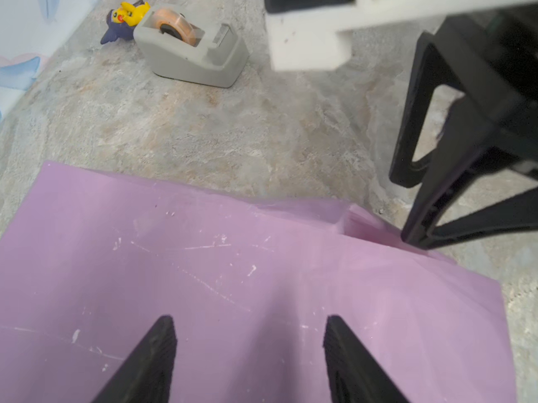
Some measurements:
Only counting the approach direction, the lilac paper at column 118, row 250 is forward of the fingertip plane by 2.6 inches.
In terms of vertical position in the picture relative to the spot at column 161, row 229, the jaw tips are further down.
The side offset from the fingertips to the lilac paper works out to 3.0 inches left.
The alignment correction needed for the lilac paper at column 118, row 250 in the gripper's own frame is 3.0 inches left and 1.0 inches down.
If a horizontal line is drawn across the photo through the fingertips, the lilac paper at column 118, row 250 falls above it.
